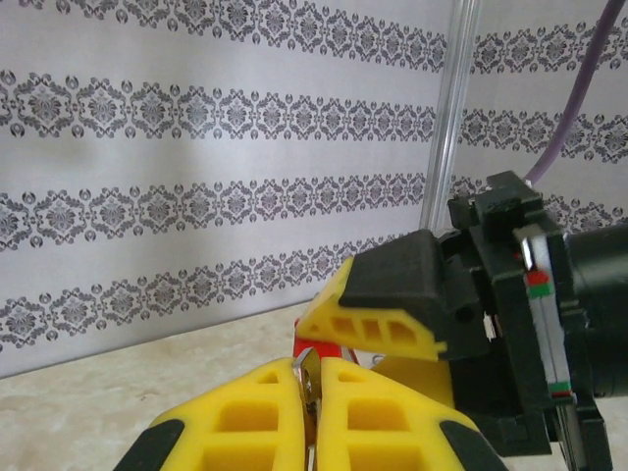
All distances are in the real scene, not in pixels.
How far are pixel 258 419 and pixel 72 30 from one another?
523 mm

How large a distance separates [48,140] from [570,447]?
544mm

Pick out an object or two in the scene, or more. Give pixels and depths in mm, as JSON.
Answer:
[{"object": "red padlock", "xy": [330, 349], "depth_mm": 152}, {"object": "thin metal key", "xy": [311, 377], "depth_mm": 81}]

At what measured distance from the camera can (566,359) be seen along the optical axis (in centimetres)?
11.5

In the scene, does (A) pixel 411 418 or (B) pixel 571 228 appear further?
(B) pixel 571 228

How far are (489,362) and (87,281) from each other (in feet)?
1.731

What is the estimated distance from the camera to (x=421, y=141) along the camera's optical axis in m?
0.797

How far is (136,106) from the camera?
0.494 metres

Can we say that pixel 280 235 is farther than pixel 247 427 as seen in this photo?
Yes

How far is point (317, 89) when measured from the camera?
24.88 inches

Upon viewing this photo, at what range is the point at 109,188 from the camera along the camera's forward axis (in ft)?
1.656

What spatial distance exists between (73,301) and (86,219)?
0.116 metres

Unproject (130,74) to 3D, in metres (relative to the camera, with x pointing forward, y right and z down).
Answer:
(0.480, -0.223, -0.206)

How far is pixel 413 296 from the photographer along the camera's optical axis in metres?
0.124

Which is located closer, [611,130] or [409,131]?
[611,130]

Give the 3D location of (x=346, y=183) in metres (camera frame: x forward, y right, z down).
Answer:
(0.725, 0.074, -0.104)

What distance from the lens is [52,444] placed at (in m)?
0.404

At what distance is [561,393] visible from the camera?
0.117 meters
